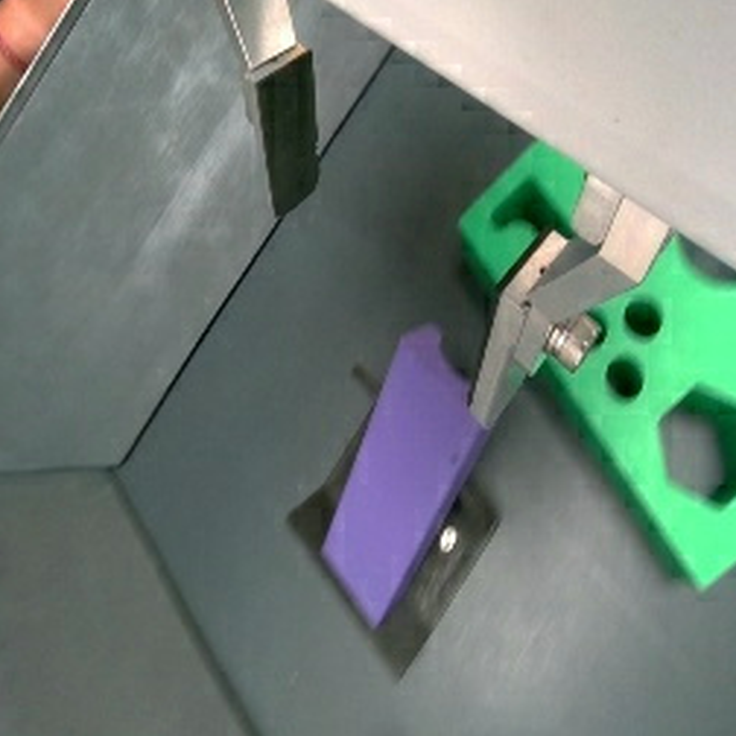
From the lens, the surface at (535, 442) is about 13.5 inches away.
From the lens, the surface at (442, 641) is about 13.2 inches away.
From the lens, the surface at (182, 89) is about 15.6 inches away.
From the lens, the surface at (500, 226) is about 14.1 inches away.
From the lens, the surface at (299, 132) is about 5.8 inches away.
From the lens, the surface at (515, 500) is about 13.3 inches away.
